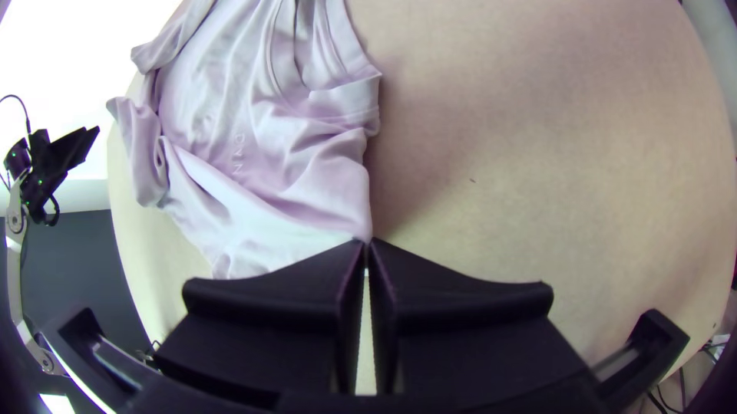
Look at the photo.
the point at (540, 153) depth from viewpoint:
13 cm
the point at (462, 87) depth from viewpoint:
15 cm
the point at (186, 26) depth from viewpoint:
25 cm
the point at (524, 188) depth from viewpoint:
14 cm
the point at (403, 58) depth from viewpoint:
17 cm
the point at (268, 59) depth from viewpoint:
19 cm
